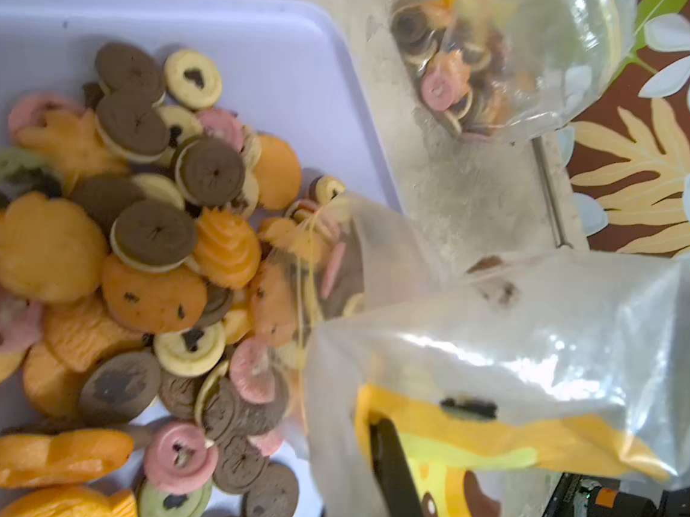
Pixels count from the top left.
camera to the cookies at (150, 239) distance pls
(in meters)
Approximately 0.170 m
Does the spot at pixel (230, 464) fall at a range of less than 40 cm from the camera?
Yes
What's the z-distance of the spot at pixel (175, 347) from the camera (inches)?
Approximately 7.3 in
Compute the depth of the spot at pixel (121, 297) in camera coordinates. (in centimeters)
Approximately 15.9 cm
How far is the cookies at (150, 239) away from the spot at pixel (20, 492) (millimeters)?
Approximately 97 mm
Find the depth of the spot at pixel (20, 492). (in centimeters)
Approximately 16.6 cm
